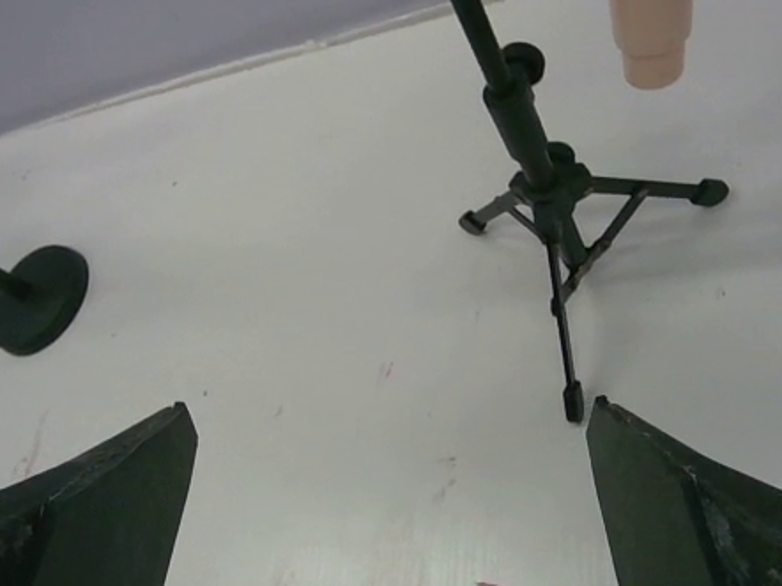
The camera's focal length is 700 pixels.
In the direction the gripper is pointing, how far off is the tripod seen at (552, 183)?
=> Roughly 19.2 cm.
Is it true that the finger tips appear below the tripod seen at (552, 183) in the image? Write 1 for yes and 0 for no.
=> 1.
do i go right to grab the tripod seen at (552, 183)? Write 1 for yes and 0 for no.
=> 1
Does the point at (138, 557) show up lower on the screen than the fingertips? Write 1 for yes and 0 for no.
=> 1.
